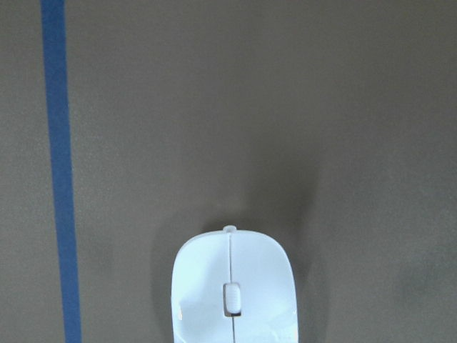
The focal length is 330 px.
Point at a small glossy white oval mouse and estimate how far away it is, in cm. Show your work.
Position in the image: (233, 285)
Edges: (172, 284), (293, 284)
Size in pixels = 293 - 172 = 121 px
Actual size ≈ 5.4 cm
Distance = focal length * actual size / size in pixels = 330 * 5.4 / 121 = 14.7 cm
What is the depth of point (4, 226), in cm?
17.7
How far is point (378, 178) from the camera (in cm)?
15.3
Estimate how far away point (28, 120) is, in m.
0.157
